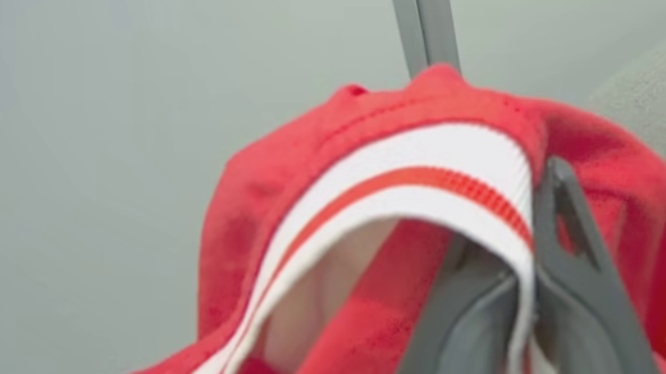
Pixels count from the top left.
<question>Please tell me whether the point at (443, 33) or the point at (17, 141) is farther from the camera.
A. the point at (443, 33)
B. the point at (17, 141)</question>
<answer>A.</answer>
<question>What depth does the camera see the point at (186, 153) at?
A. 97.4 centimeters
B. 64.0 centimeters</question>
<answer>B.</answer>
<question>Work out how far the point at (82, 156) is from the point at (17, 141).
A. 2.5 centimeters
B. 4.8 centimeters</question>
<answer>B.</answer>
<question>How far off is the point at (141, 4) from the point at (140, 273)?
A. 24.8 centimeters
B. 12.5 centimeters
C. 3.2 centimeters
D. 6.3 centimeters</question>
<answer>A.</answer>
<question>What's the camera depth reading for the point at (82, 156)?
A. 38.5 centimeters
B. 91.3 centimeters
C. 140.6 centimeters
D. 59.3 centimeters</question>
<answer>D.</answer>
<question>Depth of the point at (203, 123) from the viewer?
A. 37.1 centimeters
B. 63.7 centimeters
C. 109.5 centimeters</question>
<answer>B.</answer>
